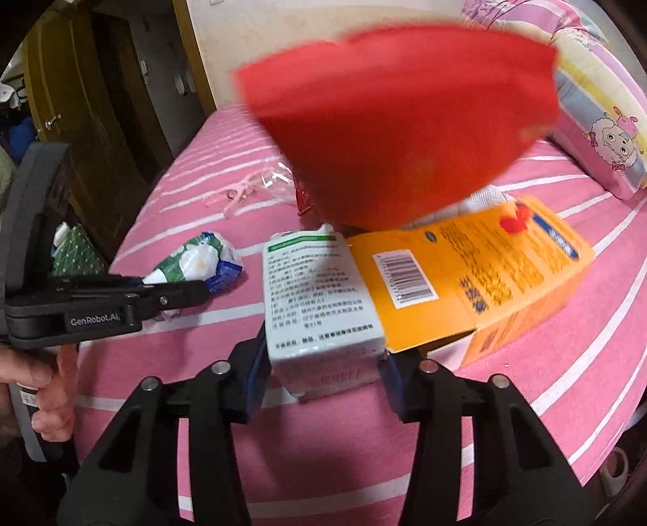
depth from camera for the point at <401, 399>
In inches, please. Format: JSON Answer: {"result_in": 2.7}
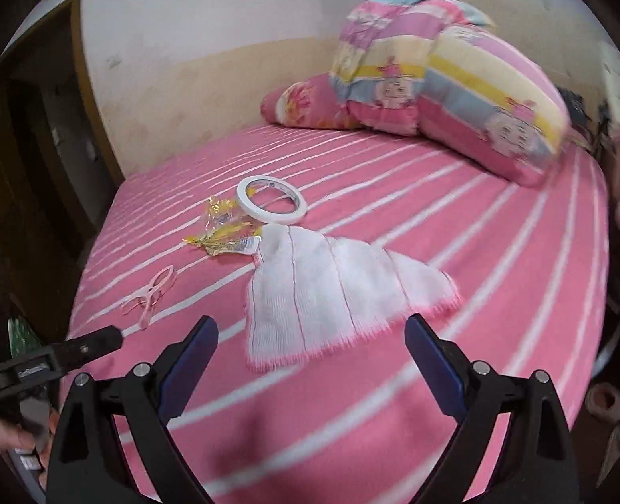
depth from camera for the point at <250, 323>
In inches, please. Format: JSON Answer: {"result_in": 8.6}
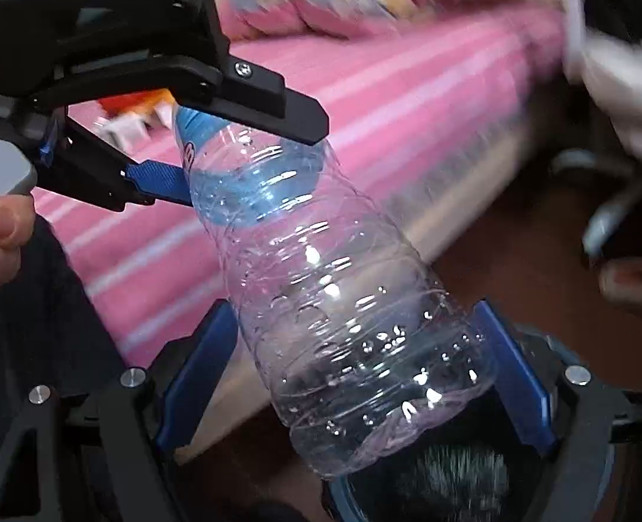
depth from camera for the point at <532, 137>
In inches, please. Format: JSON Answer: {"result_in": 29.7}
